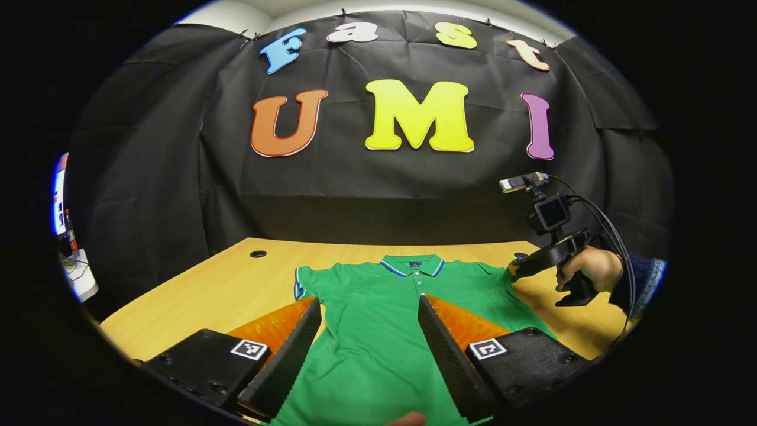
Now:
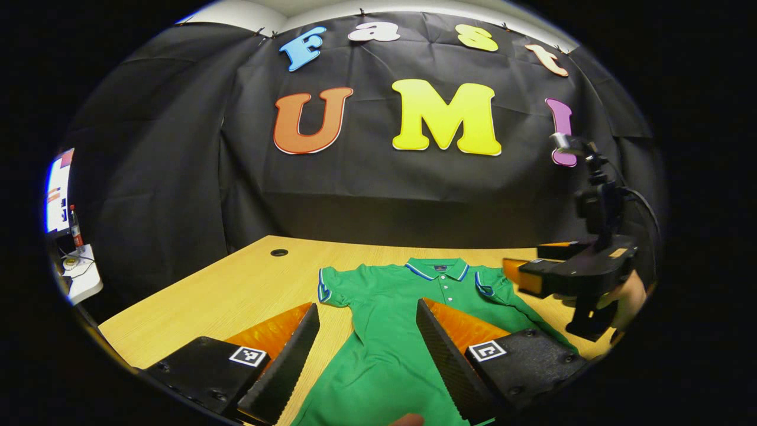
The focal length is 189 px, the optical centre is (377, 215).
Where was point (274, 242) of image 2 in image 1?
[253, 244]
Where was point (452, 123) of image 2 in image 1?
[424, 121]
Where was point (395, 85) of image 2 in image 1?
[369, 86]
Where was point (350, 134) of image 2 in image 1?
[324, 136]
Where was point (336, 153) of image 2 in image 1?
[311, 155]
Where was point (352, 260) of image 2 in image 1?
[328, 259]
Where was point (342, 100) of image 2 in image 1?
[317, 102]
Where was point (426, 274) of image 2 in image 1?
[400, 271]
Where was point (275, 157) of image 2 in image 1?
[252, 159]
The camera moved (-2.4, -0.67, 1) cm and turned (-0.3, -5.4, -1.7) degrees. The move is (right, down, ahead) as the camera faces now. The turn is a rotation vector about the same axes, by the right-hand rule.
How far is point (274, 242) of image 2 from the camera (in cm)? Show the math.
Same point in image 1: (253, 244)
Lens distortion: too large to triangulate
Depth by eye ≈ 56.8 cm
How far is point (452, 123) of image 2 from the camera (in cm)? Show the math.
Same point in image 1: (424, 121)
Lens distortion: too large to triangulate
Depth by eye ≈ 44.7 cm
